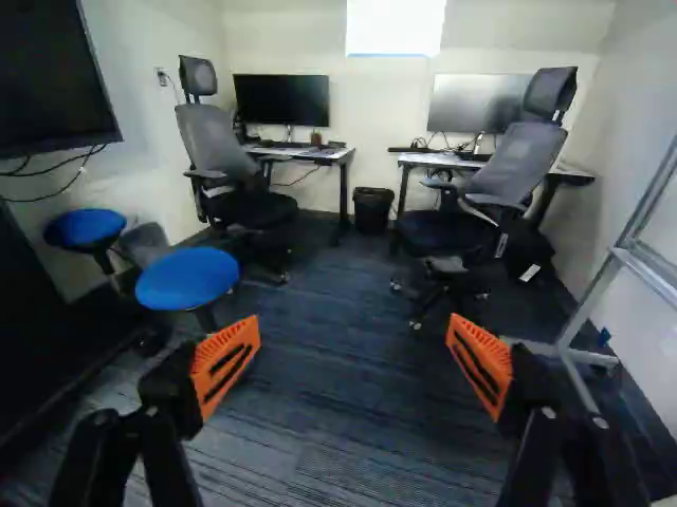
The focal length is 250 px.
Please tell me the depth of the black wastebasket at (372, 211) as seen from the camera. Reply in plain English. The estimated depth of the black wastebasket at (372, 211) from the camera is 230.3 cm.
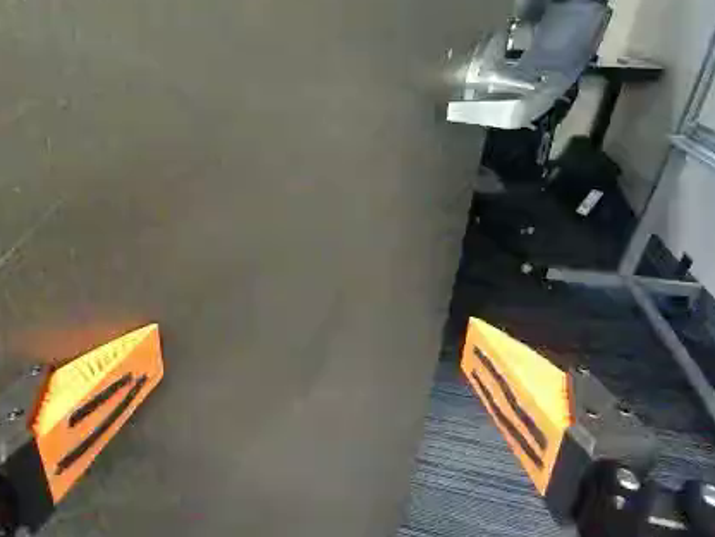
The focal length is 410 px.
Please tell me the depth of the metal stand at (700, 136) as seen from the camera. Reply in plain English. The estimated depth of the metal stand at (700, 136) from the camera is 141.6 cm.
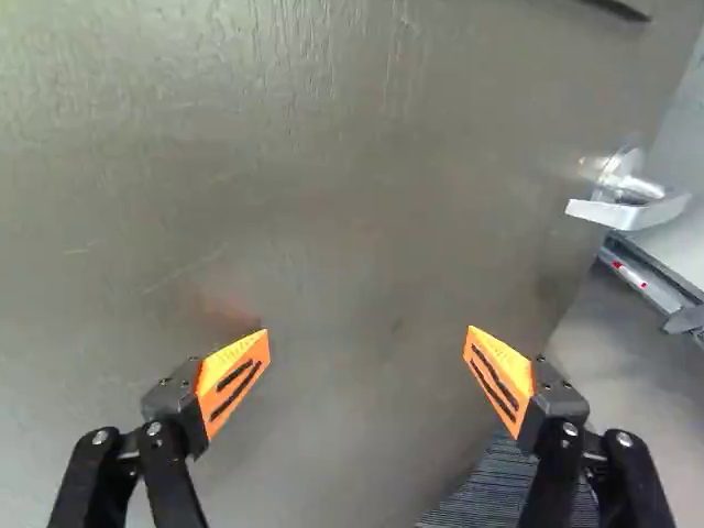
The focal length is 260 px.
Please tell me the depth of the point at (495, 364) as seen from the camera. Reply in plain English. The estimated depth of the point at (495, 364) from the camera is 14.2 cm.
